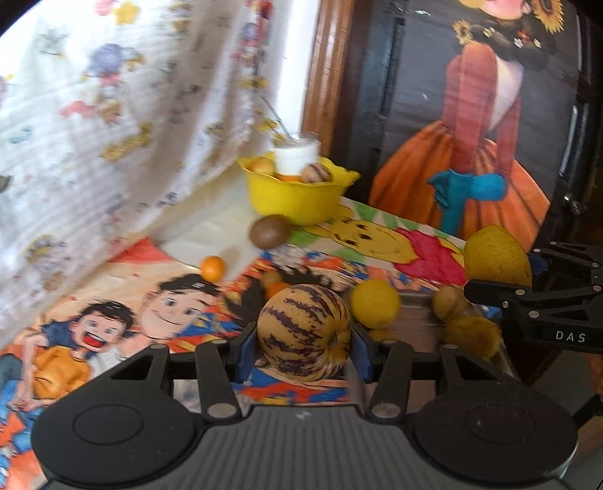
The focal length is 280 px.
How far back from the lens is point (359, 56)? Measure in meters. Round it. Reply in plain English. The camera sees point (359, 56) at a depth of 0.63 m.
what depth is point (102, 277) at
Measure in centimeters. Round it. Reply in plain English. The distance between the lens and point (102, 277) is 28 cm.
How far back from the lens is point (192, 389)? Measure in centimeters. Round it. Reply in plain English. In this image, the depth of point (192, 389) is roughly 20 cm.
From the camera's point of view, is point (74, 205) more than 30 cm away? No
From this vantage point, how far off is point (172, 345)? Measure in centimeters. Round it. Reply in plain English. The estimated depth of point (172, 345) from the camera is 23 cm.
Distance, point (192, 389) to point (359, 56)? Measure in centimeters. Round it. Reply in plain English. The estimated distance from point (359, 56) to point (192, 389) is 85 cm.
